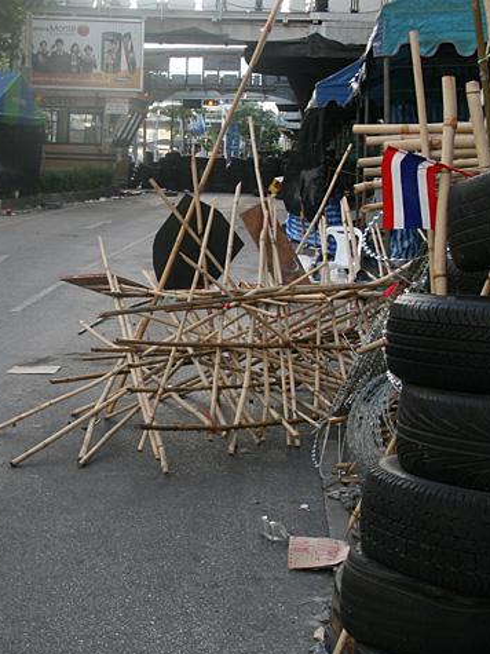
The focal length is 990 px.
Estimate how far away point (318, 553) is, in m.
4.770
